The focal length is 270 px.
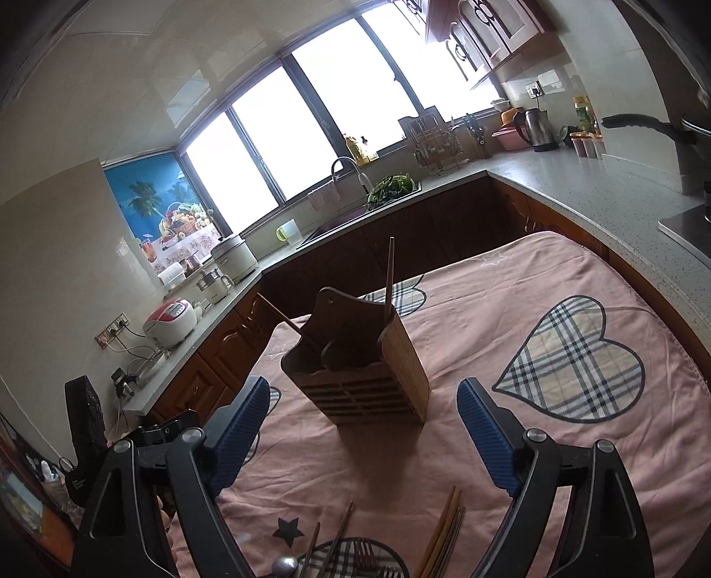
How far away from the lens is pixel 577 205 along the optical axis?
1.430 ft

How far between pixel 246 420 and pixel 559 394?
0.31 metres

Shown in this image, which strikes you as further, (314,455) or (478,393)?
(314,455)

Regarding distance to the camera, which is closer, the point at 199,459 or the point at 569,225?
the point at 199,459

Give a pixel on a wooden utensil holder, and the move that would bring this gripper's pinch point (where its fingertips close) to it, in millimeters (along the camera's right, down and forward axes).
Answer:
(368, 378), offset (7, 44, 165)

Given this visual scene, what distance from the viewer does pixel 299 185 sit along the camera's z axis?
2090 mm

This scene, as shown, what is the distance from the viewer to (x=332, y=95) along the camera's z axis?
1.63 metres

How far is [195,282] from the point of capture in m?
1.64

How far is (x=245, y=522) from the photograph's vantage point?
0.904 feet

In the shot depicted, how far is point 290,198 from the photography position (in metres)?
2.13

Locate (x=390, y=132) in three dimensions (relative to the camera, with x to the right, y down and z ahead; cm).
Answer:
(21.2, -126.6, 171.8)

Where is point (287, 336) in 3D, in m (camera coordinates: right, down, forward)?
(-0.204, 0.086, 0.734)

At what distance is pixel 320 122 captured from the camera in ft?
5.76

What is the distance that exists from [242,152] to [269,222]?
726mm

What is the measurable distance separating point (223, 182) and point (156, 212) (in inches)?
28.57

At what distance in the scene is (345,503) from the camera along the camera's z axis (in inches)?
10.30

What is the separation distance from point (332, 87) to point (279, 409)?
7.112 ft

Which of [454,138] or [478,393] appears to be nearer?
[478,393]
